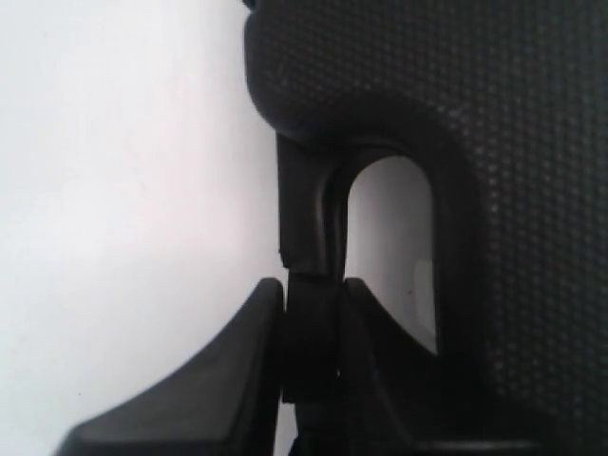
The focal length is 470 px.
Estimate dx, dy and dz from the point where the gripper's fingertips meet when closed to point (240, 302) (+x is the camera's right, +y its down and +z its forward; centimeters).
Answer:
(-2.4, 0.1, 5.2)

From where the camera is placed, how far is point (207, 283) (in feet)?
0.58

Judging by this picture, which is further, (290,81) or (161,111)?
(161,111)

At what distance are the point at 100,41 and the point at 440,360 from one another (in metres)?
0.19

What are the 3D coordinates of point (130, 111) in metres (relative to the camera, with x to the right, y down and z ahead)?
(-0.070, -0.039, 0.191)

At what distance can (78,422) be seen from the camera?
0.21 m

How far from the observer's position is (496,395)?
0.07 metres

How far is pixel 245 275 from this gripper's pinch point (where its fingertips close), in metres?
0.06

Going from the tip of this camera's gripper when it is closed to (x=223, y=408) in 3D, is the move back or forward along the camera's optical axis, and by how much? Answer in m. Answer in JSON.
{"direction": "back", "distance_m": 0.059}

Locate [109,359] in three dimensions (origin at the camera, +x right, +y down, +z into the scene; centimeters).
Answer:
(-8.2, 6.4, 20.0)

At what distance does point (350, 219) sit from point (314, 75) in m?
0.08

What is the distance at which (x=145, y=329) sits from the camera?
0.19 metres

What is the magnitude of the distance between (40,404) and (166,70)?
16.4cm

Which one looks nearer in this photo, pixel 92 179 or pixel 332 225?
pixel 332 225

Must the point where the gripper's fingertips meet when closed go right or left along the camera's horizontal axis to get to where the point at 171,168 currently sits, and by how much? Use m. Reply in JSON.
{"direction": "left", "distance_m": 0.053}

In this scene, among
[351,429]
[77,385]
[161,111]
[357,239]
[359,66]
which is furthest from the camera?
[77,385]

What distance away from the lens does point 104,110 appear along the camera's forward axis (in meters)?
0.20

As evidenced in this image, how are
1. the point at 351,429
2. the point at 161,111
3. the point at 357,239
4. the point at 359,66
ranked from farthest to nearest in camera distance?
the point at 161,111
the point at 357,239
the point at 351,429
the point at 359,66

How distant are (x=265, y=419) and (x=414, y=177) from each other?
86 millimetres

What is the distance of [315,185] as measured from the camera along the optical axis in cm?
10.6

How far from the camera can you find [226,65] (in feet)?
0.56

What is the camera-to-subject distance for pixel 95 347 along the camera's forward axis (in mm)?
204

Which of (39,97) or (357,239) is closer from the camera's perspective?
(357,239)

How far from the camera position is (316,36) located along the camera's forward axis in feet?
0.26

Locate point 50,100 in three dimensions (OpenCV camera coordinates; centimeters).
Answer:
(-11.3, -4.8, 21.1)

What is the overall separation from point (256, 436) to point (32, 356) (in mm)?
194

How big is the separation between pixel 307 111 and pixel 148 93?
0.408 ft
